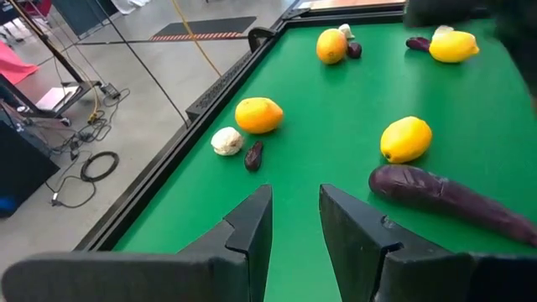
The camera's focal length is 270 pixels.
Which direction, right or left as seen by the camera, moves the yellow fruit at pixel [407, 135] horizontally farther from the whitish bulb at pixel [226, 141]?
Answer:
Right
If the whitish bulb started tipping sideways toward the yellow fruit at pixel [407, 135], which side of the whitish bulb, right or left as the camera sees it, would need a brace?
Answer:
Right
